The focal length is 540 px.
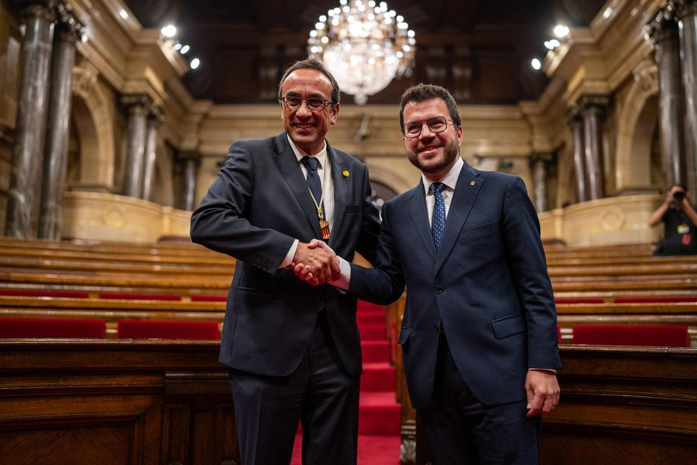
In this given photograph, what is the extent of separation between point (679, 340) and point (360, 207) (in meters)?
1.67

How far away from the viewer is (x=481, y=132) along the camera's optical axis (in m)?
16.2

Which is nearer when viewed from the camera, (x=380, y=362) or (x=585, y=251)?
(x=380, y=362)

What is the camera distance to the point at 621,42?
11547mm

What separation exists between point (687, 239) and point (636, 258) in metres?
0.62

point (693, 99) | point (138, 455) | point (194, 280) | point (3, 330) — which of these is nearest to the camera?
point (138, 455)

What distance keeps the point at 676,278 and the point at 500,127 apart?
1179cm

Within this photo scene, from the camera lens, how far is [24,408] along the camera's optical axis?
1797 mm

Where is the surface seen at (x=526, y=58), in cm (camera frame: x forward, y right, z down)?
(1534, 507, -495)

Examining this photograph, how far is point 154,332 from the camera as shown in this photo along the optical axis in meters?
2.72

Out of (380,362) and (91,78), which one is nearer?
(380,362)

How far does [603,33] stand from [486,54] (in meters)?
4.23

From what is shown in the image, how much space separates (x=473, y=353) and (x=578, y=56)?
12.8 meters

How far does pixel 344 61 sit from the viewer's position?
1065cm

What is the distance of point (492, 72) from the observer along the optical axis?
52.7 feet

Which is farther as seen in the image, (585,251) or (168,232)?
(168,232)

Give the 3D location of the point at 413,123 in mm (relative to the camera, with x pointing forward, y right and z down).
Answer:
(1702, 205, -344)

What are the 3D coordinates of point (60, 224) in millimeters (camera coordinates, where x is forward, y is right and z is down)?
(9742, -5202, -152)

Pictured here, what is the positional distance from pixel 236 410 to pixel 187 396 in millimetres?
484

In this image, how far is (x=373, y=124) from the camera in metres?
16.1

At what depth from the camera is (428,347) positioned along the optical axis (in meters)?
1.58

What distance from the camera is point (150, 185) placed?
1335 cm

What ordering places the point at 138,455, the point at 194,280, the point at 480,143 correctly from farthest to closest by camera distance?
the point at 480,143 > the point at 194,280 > the point at 138,455
